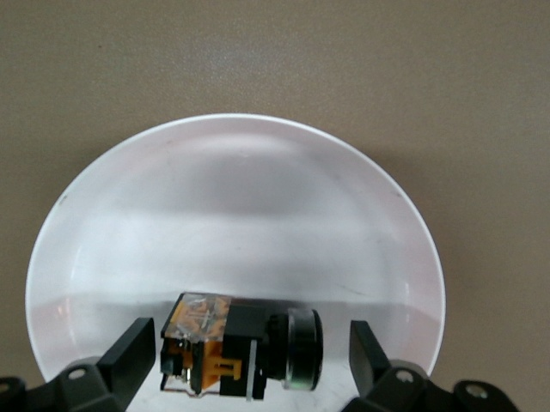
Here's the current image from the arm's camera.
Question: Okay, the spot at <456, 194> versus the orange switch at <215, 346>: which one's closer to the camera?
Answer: orange switch at <215, 346>

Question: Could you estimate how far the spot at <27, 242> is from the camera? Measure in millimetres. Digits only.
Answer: 157

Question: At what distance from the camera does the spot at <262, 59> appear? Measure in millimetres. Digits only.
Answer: 143

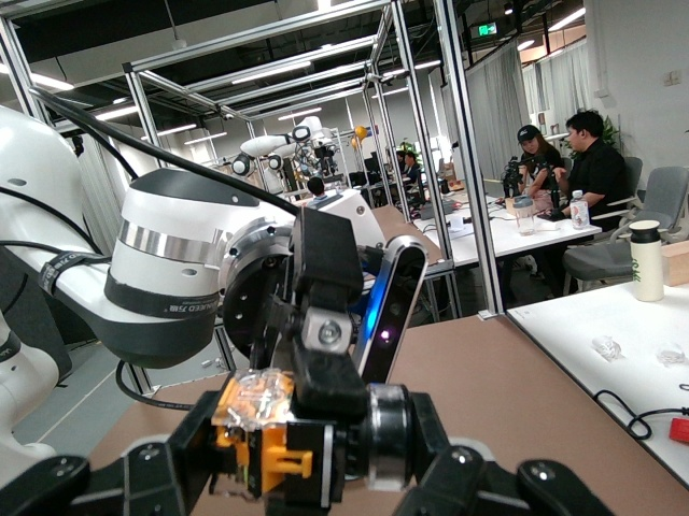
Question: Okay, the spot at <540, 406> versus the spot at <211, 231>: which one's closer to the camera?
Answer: spot at <211, 231>

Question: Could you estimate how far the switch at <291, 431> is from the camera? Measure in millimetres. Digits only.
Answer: 125

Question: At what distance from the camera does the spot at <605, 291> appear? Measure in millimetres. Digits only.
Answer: 1262

